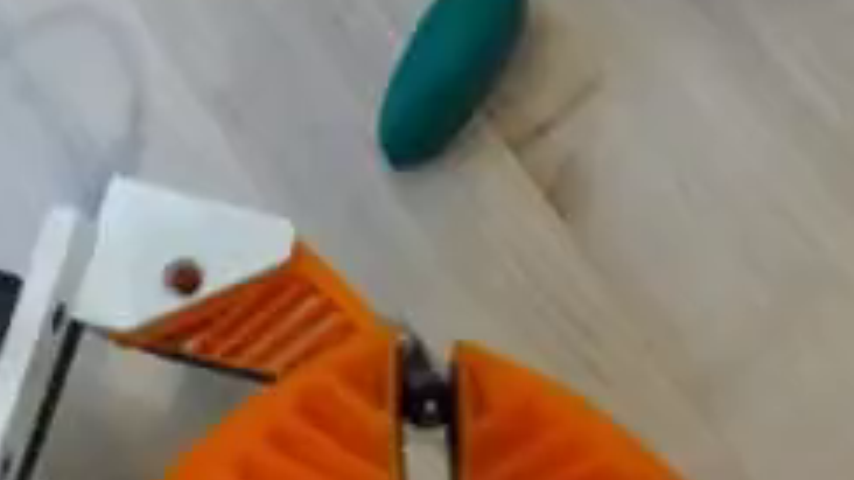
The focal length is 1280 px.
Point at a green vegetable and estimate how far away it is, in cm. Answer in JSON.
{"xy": [463, 43], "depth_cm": 49.3}
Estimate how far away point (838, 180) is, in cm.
49.9
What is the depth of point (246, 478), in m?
0.143
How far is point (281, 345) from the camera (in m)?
0.339
